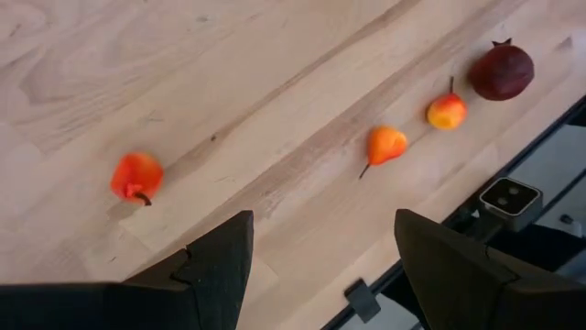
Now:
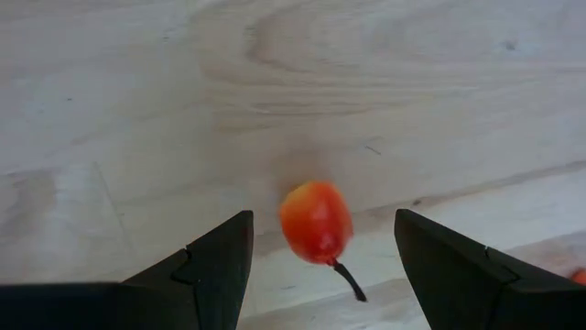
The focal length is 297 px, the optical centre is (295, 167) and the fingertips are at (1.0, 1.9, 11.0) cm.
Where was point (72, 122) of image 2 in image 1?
out of view
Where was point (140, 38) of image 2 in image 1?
out of view
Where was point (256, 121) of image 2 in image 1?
[65, 137]
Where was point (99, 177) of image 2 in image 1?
out of view
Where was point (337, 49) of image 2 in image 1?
[87, 73]
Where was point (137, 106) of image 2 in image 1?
out of view
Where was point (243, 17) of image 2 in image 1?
[11, 84]
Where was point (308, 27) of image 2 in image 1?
[58, 70]
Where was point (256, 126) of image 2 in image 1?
[66, 140]
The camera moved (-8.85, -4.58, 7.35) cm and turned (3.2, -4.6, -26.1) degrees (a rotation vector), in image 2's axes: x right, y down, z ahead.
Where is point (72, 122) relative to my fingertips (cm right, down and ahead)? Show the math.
Match in image 1: out of view, so can't triangulate
Depth: about 10.1 cm
Right of the camera = (x - centre x) * depth / focal length = (72 - 295) * 10.1 / 297 = -7.6 cm
Down from the camera = (y - centre y) * depth / focal length = (122 - 167) * 10.1 / 297 = -1.5 cm
Offset = (right, down, depth) - fingertips = (-7.6, -1.5, 10.1) - (1.0, 1.9, 11.0) = (-8.6, -3.4, -0.9) cm
Would the fingertips close on that exact spot? no
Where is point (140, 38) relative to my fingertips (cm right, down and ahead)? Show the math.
Match in image 1: out of view, so can't triangulate
Depth: about 9.6 cm
Right of the camera = (x - centre x) * depth / focal length = (140 - 295) * 9.6 / 297 = -5.0 cm
Down from the camera = (y - centre y) * depth / focal length = (38 - 167) * 9.6 / 297 = -4.2 cm
Offset = (right, down, depth) - fingertips = (-5.0, -4.2, 9.6) - (1.0, 1.9, 11.0) = (-6.0, -6.1, -1.4) cm
Would the fingertips close on that exact spot? no
